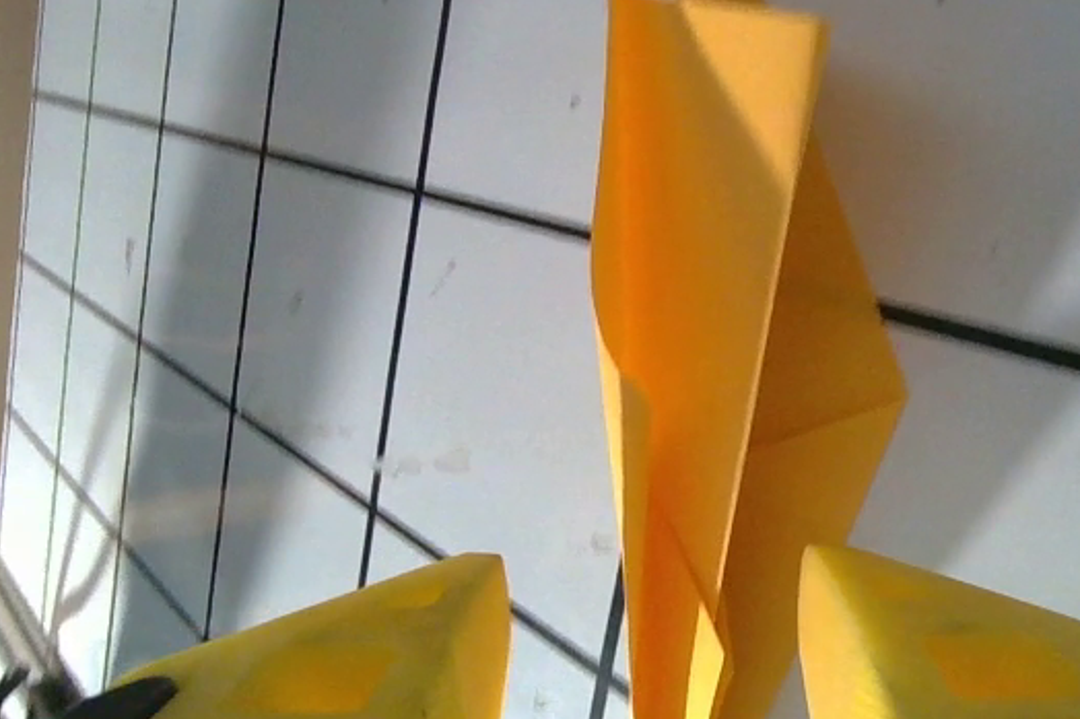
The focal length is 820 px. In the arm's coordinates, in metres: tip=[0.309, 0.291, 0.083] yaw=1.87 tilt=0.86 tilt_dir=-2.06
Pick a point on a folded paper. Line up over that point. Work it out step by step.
Folded paper: pixel (695, 408)
Spot straight below the gripper: (897, 508)
Offset right in the image ≈ -0.022 m
Offset up in the image ≈ 0.019 m
Image right, in the arm's axes = (cos(yaw), sin(yaw)) = (cos(1.87), sin(1.87)) = (-0.295, 0.956)
Image up, in the arm's axes = (-sin(yaw), cos(yaw)) = (-0.956, -0.295)
Move = offset right × image right + offset up × image up = -0.022 × (-0.295, 0.956) + 0.019 × (-0.956, -0.295) = (-0.012, -0.027) m
Goal = tip + move = (0.309, 0.291) + (-0.012, -0.027) = (0.297, 0.264) m
Length of the move = √((-0.012)² + (-0.027)²) = 0.030 m
Lined up already (within 0.02 m)? 0.030 ≥ 0.02, so no
